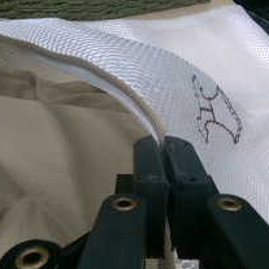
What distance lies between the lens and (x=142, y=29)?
0.352 m

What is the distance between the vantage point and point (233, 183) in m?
0.261

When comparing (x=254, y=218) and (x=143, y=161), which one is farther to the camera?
(x=143, y=161)

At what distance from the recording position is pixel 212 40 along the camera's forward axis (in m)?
0.377

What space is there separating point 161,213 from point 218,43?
1.142 ft

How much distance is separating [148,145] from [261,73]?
0.318 m

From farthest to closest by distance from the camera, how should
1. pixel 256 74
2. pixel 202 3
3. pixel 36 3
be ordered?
1. pixel 202 3
2. pixel 256 74
3. pixel 36 3

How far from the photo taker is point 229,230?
60 mm

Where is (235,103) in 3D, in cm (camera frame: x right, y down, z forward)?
(11.4, -3.5, 31.8)

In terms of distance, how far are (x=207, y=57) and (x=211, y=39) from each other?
0.130ft

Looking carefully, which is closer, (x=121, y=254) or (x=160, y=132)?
(x=121, y=254)

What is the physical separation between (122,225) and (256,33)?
0.419 metres

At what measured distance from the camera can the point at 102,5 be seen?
322 millimetres

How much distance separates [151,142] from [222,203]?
4.5 cm

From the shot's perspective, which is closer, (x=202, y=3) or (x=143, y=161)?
(x=143, y=161)

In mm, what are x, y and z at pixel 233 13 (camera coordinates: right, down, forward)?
(145, -177, 417)

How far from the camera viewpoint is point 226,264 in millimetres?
58

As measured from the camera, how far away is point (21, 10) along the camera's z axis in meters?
0.268

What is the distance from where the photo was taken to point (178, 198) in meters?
0.077

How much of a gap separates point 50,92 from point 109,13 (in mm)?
166

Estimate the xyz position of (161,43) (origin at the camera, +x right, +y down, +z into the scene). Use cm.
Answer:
(3.3, -11.1, 34.7)

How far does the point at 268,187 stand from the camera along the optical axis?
274 millimetres

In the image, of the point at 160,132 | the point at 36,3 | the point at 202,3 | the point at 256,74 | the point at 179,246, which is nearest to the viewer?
the point at 179,246
